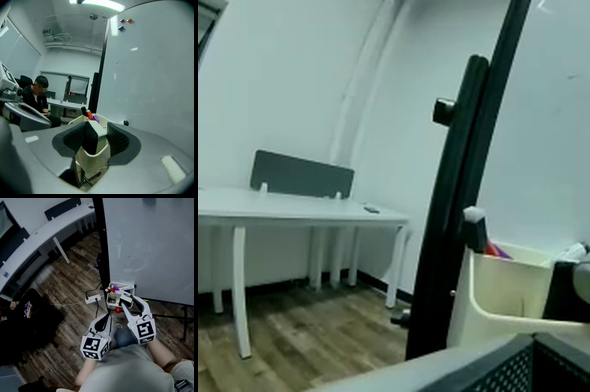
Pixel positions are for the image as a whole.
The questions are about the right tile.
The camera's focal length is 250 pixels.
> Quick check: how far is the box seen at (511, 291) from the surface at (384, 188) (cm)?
Roughly 208.8 cm in a straight line.
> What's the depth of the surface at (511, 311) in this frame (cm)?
Maybe 17.4 cm.
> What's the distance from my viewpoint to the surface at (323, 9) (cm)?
Estimated at 183.7 cm.
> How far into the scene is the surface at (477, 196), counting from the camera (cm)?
I'd say 22.9 cm.
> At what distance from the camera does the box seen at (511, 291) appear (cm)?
Estimated at 17.4 cm.
